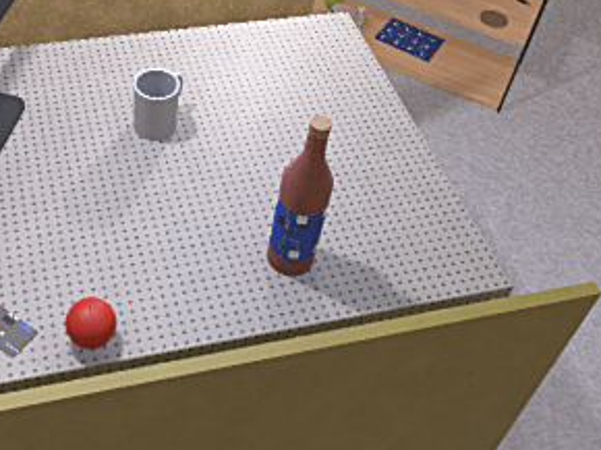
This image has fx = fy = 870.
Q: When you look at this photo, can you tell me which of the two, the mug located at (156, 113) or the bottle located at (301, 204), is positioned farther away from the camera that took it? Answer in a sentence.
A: Of the mug located at (156, 113) and the bottle located at (301, 204), the more distant from the viewpoint is the mug.
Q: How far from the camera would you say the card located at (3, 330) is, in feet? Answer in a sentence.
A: The depth of the card located at (3, 330) is 4.1 feet.
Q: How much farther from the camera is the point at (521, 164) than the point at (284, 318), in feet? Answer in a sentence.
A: Along the optical axis, the point at (521, 164) is offset behind the point at (284, 318) by 5.1 feet.
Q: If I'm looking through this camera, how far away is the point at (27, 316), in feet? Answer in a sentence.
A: The camera is separated from the point at (27, 316) by 4.1 feet.
